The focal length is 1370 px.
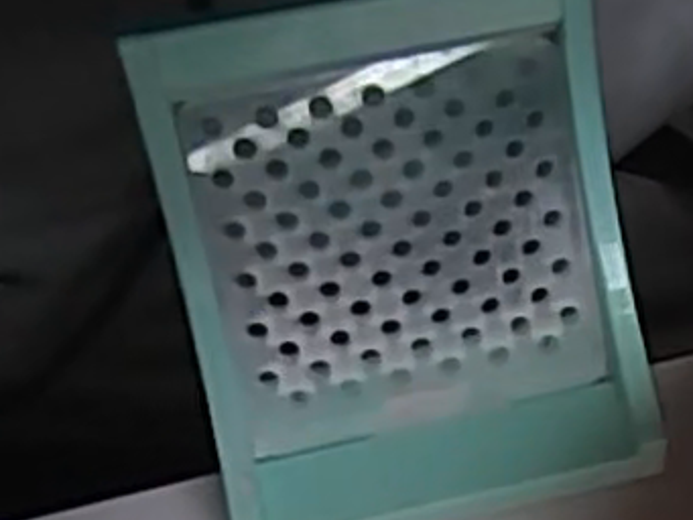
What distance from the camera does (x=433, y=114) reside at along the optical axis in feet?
0.770

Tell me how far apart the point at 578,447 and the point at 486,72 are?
2.76 inches

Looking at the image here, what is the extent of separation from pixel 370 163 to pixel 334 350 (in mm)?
33

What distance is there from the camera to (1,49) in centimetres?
42.6

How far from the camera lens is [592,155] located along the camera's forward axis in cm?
23.6

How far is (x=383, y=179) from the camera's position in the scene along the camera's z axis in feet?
0.779

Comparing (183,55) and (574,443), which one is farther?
(574,443)

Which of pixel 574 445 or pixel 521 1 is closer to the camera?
pixel 521 1

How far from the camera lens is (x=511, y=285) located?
0.243 metres

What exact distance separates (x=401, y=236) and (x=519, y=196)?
0.071 ft

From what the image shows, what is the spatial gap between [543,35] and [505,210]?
0.031 meters

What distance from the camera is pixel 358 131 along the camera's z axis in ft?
0.772

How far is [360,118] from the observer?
235 millimetres

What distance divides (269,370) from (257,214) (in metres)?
0.028

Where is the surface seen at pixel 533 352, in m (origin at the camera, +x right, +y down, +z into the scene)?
(0.033, 0.017, 0.245)

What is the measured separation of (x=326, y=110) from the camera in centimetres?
23.4

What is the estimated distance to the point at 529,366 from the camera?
0.246 metres

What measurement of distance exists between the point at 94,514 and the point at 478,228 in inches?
3.37

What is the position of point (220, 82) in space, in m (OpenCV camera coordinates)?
(-0.020, -0.029, 0.227)

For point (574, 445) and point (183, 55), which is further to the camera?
point (574, 445)

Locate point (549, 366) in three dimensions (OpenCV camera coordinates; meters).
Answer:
(0.037, 0.019, 0.247)
